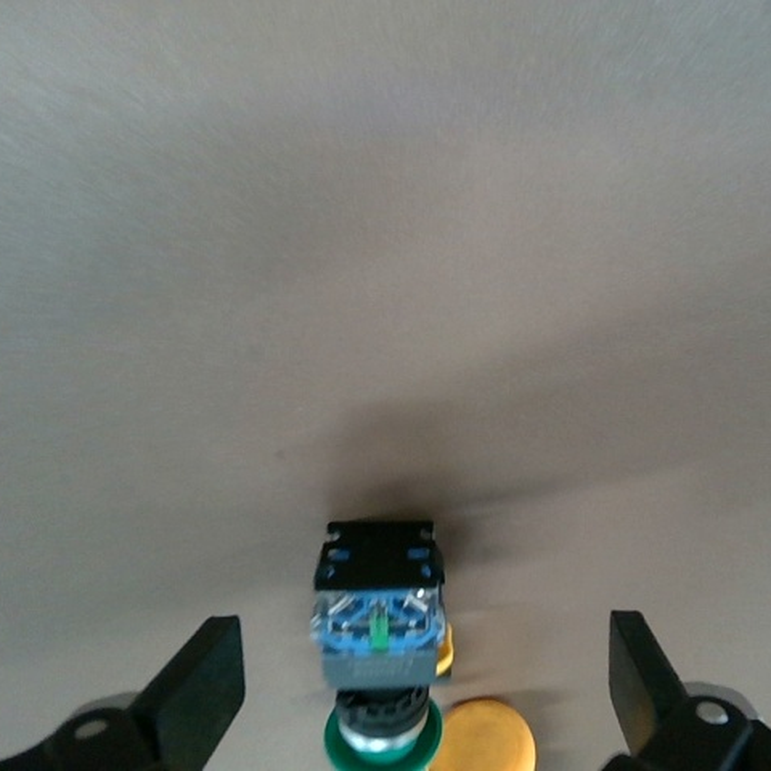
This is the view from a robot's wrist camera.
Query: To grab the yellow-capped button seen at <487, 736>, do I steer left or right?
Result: Right.
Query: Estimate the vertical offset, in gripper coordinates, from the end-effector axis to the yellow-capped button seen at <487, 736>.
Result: Down by 6.4 cm.
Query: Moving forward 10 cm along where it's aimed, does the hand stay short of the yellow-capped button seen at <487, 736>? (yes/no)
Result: No.
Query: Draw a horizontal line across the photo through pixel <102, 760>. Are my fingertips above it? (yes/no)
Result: Yes.
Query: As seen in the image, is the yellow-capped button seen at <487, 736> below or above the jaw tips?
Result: Below.
